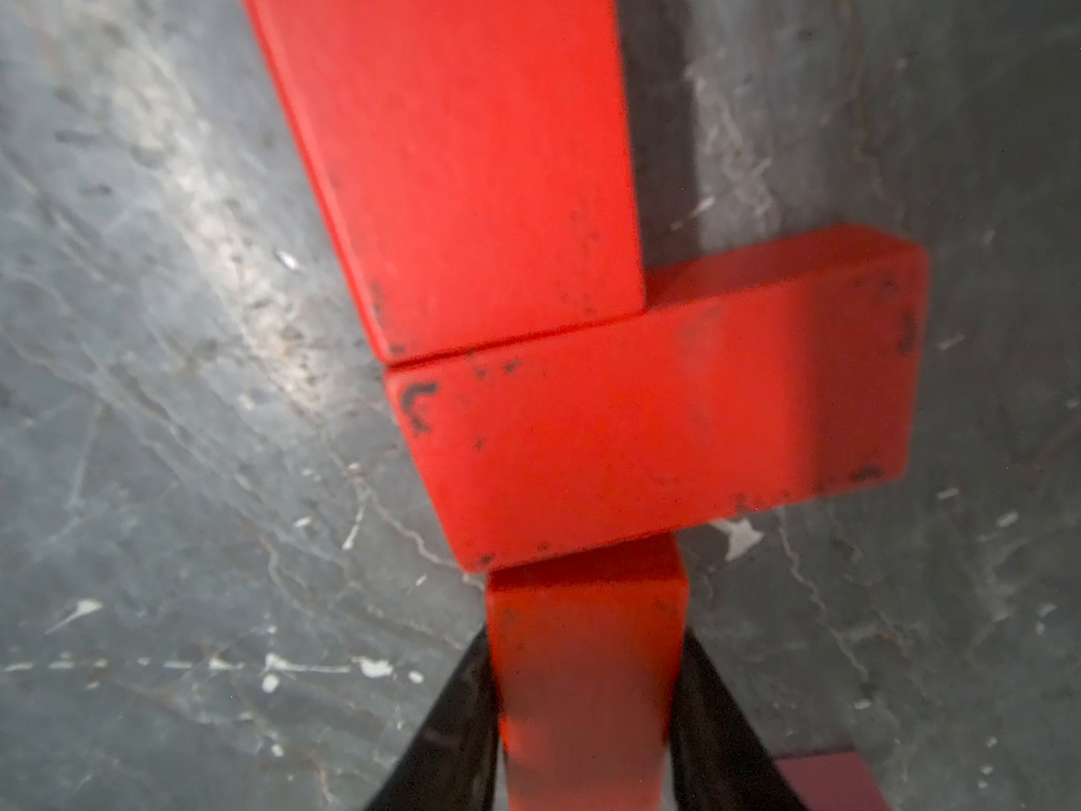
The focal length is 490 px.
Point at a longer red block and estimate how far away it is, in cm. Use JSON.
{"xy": [585, 616], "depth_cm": 7.3}
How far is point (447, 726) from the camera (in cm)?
7.0
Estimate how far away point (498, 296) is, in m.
0.053
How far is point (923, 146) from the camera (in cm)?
6.5
